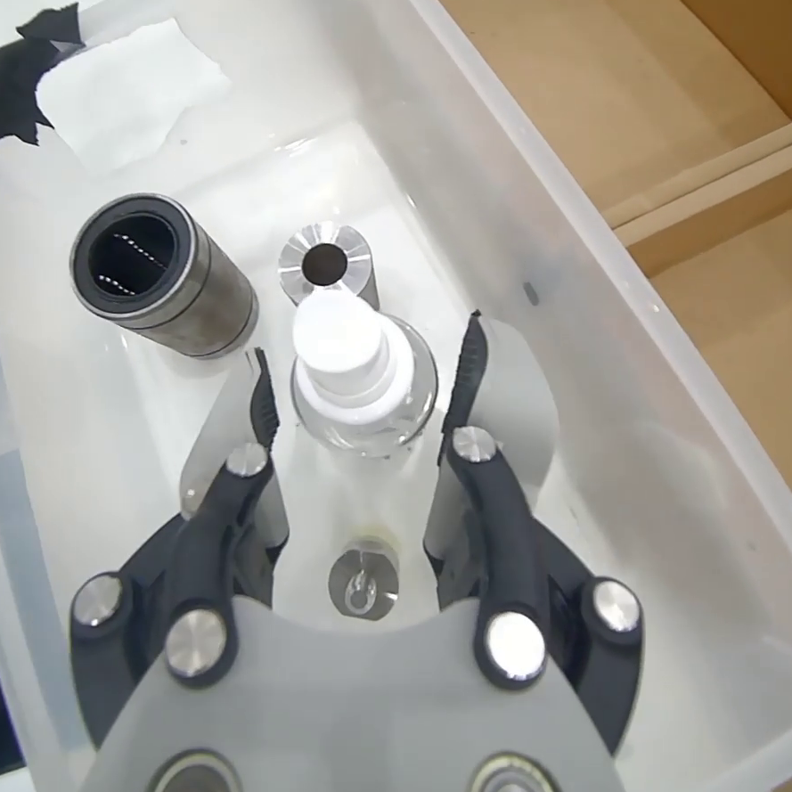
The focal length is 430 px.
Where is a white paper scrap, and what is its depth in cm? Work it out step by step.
Location: (123, 97)
Edge pixels: (95, 47), (166, 135)
Apparent span = sqrt((166 - 95)^2 + (135 - 47)^2) = 113 px
Actual span: about 4.5 cm
Distance = focal length * actual span / apparent span = 430 * 4.5 / 113 = 17.1 cm
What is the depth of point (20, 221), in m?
0.20
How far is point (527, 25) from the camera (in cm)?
24.0
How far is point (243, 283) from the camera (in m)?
0.20
